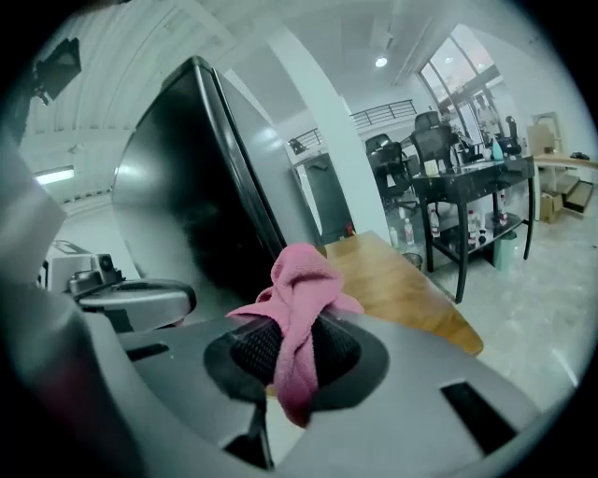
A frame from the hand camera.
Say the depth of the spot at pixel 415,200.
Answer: The distance between the lens and the spot at pixel 415,200 is 1807 mm.
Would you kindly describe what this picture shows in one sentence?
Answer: A wide, rounded view from a gripper shows it holding a pink cloth near a wooden surface, with a large dark panel on the left and a dark table with bottles and office chairs in the background.
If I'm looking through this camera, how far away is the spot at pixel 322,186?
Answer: The scene depth at the spot at pixel 322,186 is 1369 mm.
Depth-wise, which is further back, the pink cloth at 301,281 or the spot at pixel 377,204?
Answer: Comparing the spot at pixel 377,204 and the pink cloth at 301,281, the more distant object is the spot at pixel 377,204.
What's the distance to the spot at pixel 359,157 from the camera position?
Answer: Along the camera's viewing axis, the spot at pixel 359,157 is 799 mm out.
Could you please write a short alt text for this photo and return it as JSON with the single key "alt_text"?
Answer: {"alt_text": "Fisheye view of a gripper holding a pink cloth in a bright room with a wooden surface and a dark table"}
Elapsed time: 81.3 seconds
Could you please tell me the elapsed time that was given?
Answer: The elapsed time given is 81.3 seconds.
